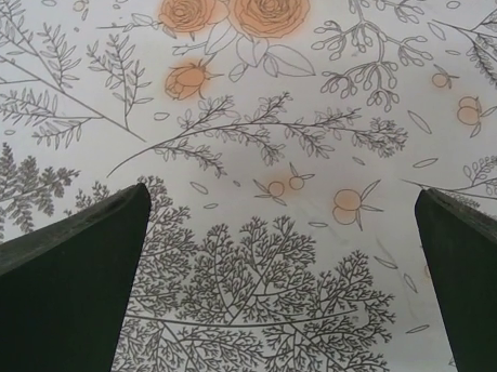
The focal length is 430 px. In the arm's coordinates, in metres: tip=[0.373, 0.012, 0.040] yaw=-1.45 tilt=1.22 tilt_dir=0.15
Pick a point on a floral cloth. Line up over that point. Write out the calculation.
Floral cloth: pixel (283, 55)
Going straight down, the gripper lands at: (287, 214)
Error right in the image ≈ -0.002 m
Error up in the image ≈ 0.076 m
Image right, in the arm's axes = (cos(yaw), sin(yaw)) = (cos(-1.45), sin(-1.45)) = (0.121, -0.993)
Image up, in the arm's axes = (-sin(yaw), cos(yaw)) = (0.993, 0.121)
Move = error right × image right + error up × image up = -0.002 × (0.121, -0.993) + 0.076 × (0.993, 0.121) = (0.075, 0.011) m
Goal = tip + move = (0.373, 0.012) + (0.075, 0.011) = (0.448, 0.023) m
Distance to move = √(0.075² + 0.011²) = 0.076 m
Already lined up (within 0.02 m)? 0.076 ≥ 0.02, so no
